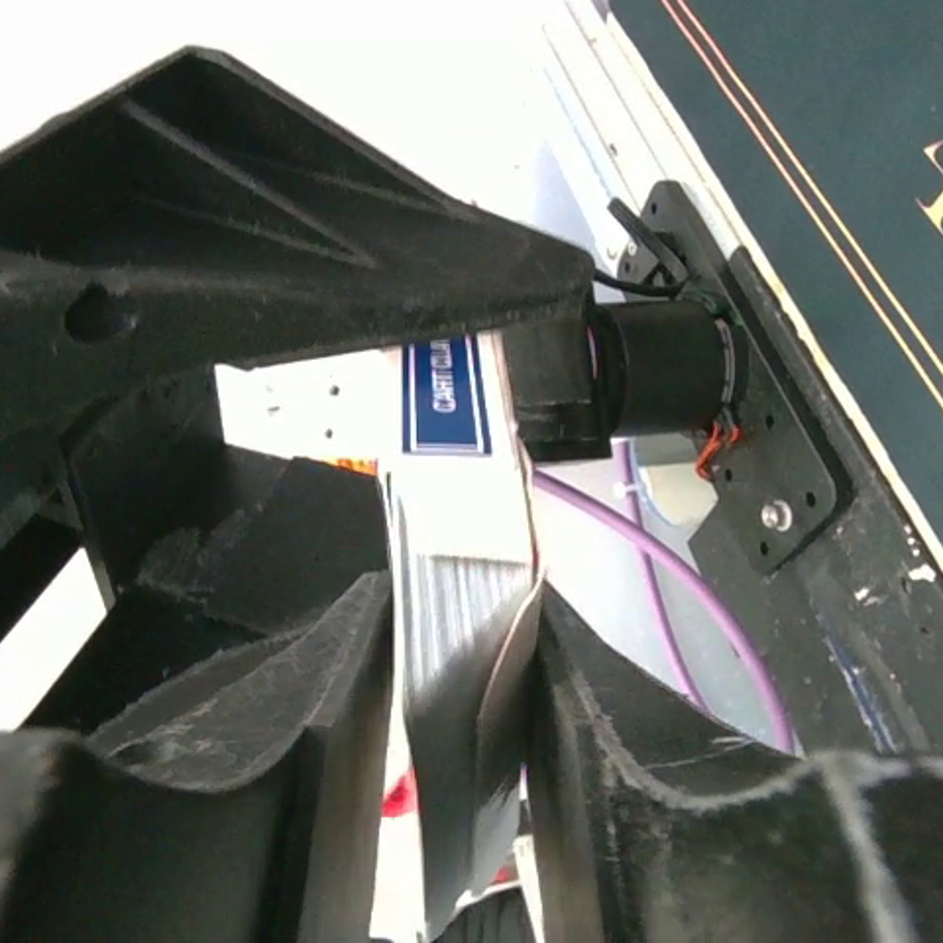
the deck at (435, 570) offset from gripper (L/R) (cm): 0.1 left
